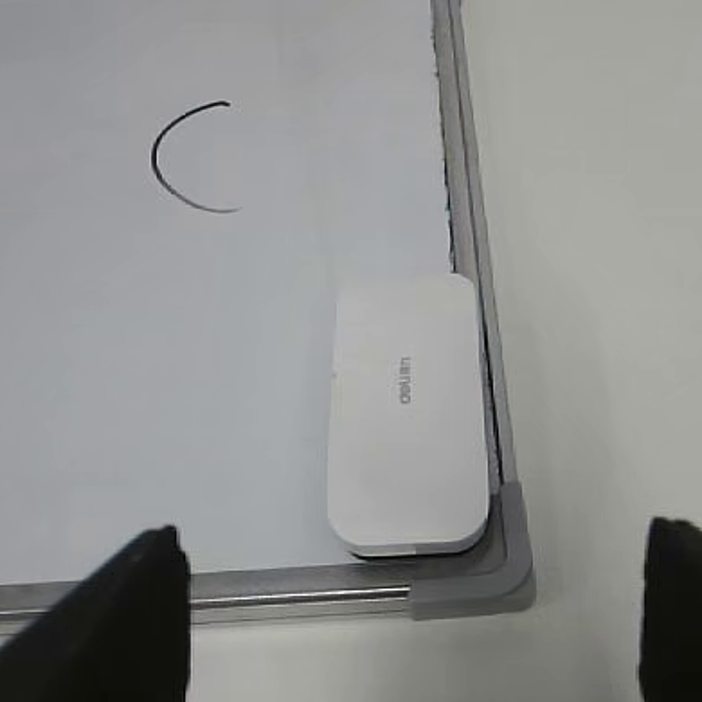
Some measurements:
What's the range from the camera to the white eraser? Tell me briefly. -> Close to 34.4 centimeters.
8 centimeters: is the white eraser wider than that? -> no
